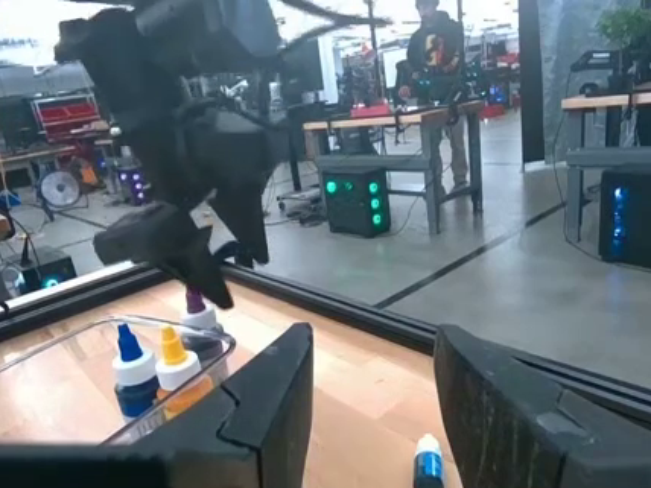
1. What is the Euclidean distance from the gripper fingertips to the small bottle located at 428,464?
0.232 m
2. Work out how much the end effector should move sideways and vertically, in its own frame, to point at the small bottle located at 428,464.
right: 0.055 m, then down: 0.168 m
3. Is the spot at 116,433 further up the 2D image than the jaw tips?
no
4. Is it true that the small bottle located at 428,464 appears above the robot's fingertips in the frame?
no
